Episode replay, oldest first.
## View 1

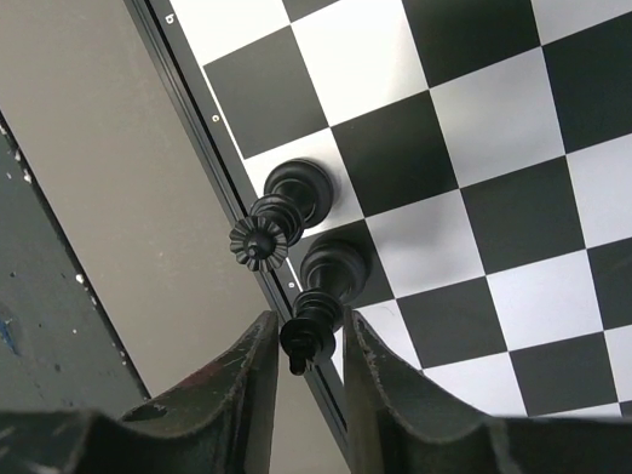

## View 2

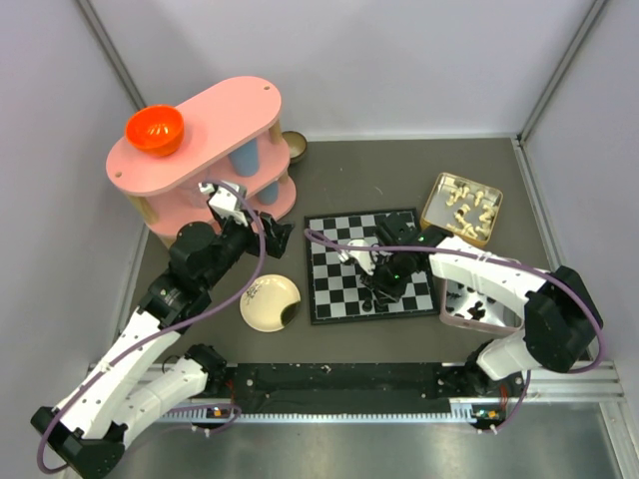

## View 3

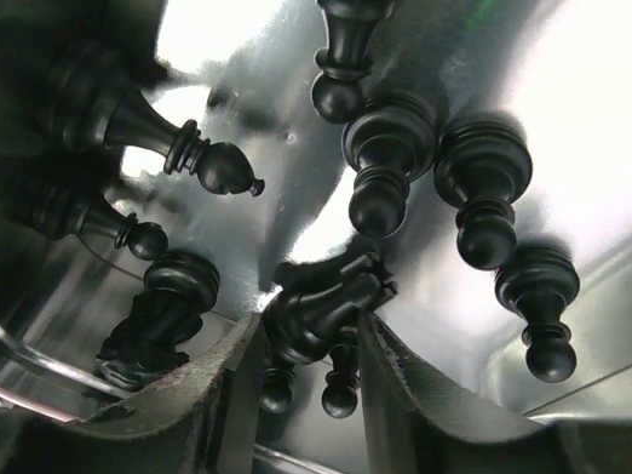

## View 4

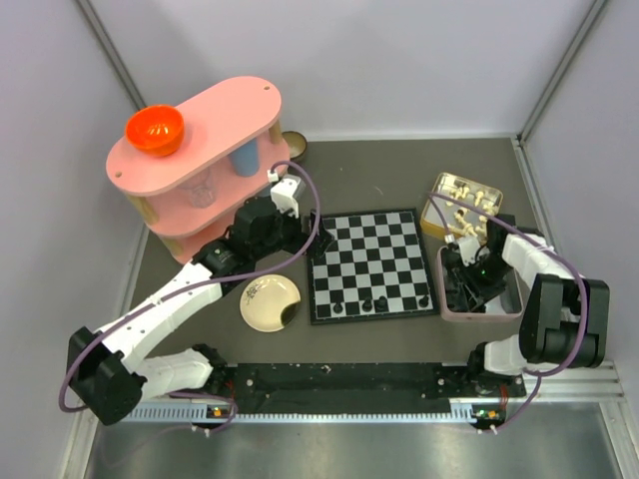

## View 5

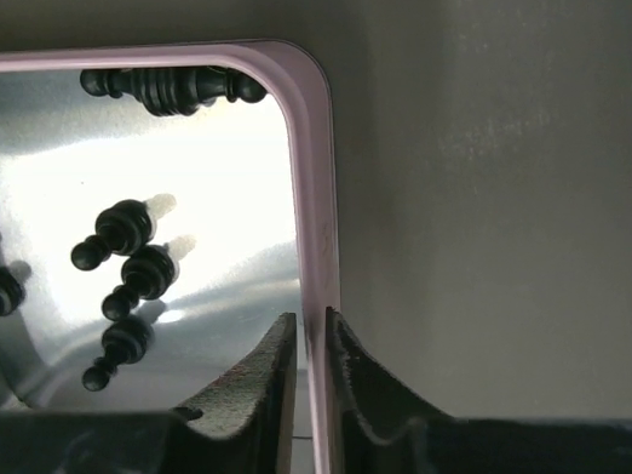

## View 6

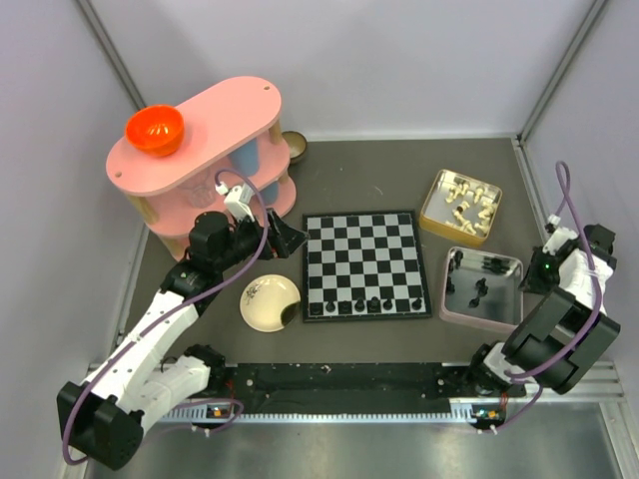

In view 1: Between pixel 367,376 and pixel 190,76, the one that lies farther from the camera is pixel 190,76.
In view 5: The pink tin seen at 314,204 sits 12.6 centimetres from the camera.
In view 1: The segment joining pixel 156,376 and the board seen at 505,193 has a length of 19.9 centimetres.
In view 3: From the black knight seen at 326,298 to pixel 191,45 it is 7.2 centimetres.
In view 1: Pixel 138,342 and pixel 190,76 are 14.4 centimetres apart.
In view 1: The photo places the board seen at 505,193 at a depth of 16.4 centimetres.
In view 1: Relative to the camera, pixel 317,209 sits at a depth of 16.7 centimetres.
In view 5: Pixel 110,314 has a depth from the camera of 18.8 centimetres.
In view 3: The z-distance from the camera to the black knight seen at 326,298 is 13.3 centimetres.
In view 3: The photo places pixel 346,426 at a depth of 15.6 centimetres.
